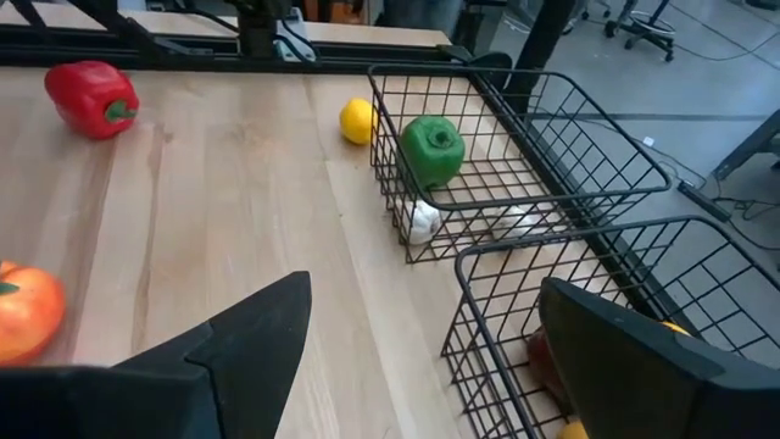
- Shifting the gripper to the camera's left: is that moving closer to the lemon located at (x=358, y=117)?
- Yes.
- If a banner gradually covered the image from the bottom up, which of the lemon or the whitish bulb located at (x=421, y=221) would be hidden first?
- The whitish bulb.
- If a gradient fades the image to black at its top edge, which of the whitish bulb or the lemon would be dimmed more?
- The lemon.
